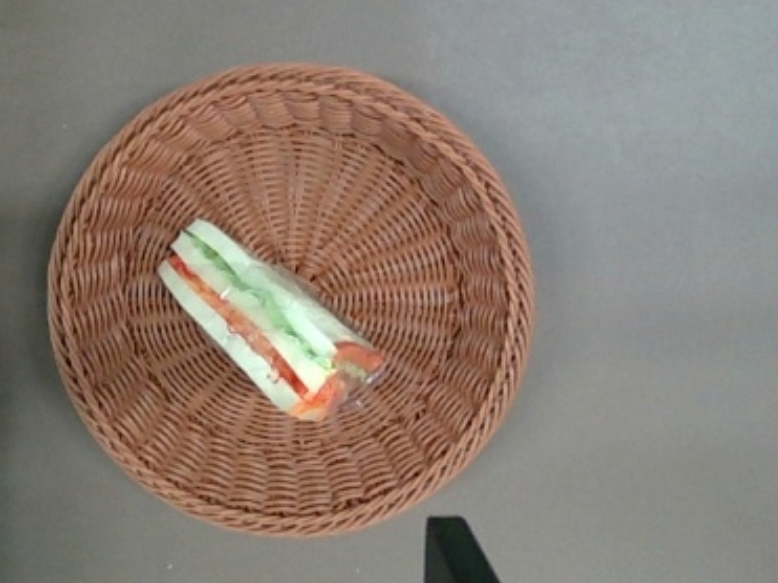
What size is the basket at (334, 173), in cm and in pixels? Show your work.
Real size ≈ 29.0 cm
Edges: (49, 300), (531, 300)
Apparent size = 531 - 49 = 482 px
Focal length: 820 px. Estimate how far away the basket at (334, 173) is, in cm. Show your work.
Depth = focal length * real size / apparent size = 820 * 29.0 / 482 = 49.3 cm
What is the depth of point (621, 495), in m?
0.569
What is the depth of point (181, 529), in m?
0.576
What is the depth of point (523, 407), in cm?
55.8
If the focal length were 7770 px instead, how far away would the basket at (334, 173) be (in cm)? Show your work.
Depth = focal length * real size / apparent size = 7770 * 29.0 / 482 = 467.5 cm
